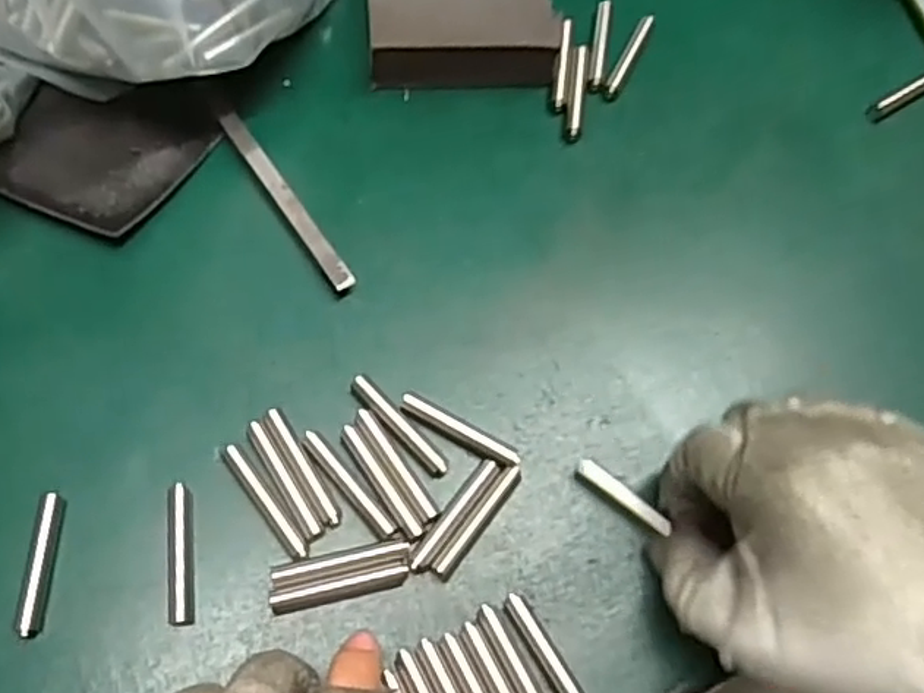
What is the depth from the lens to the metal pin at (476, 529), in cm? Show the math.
Edge pixels: (519, 466), (436, 576)
Actual span parallel to the image plane ~ 4.9 cm
Apparent span = sqrt((519 - 436)**2 + (576 - 466)**2) = 138 px
Focal length ~ 830 px
Depth = focal length * actual span / apparent span = 830 * 4.9 / 138 = 29.5 cm
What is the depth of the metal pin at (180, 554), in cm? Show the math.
Edge pixels: (179, 481), (181, 626)
Actual span parallel to the image plane ~ 5.0 cm
Apparent span = sqrt((181 - 179)**2 + (626 - 481)**2) = 145 px
Depth = focal length * actual span / apparent span = 830 * 5.0 / 145 = 28.6 cm
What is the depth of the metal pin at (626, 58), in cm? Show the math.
Edge pixels: (652, 15), (605, 99)
Actual span parallel to the image plane ~ 4.4 cm
Apparent span = sqrt((652 - 605)**2 + (99 - 15)**2) = 96 px
Depth = focal length * actual span / apparent span = 830 * 4.4 / 96 = 38.0 cm
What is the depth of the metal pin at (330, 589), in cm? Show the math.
Edge pixels: (269, 605), (409, 572)
Actual span parallel to the image plane ~ 4.9 cm
Apparent span = sqrt((409 - 269)**2 + (605 - 572)**2) = 144 px
Depth = focal length * actual span / apparent span = 830 * 4.9 / 144 = 28.2 cm
